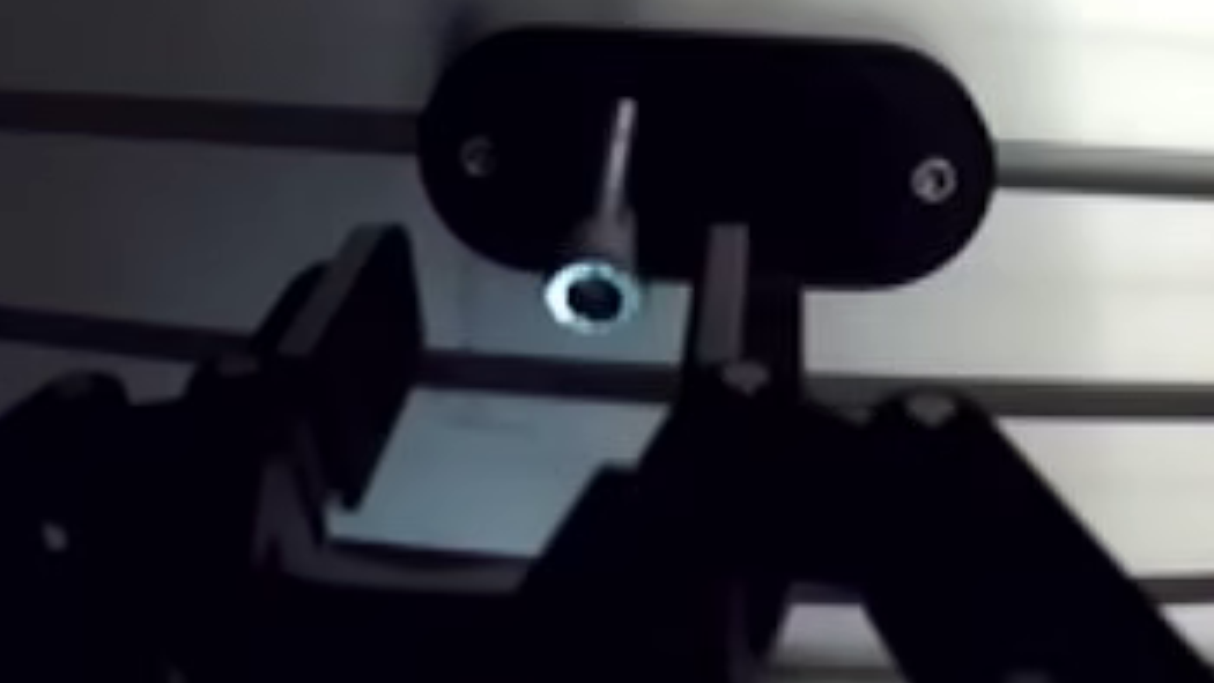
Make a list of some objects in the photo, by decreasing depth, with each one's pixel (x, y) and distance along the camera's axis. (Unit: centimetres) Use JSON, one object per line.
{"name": "metal bolt", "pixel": [934, 178], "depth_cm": 23.7}
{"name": "black oval plate", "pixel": [848, 164], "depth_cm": 23.5}
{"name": "metal bolt", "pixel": [594, 292], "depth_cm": 19.9}

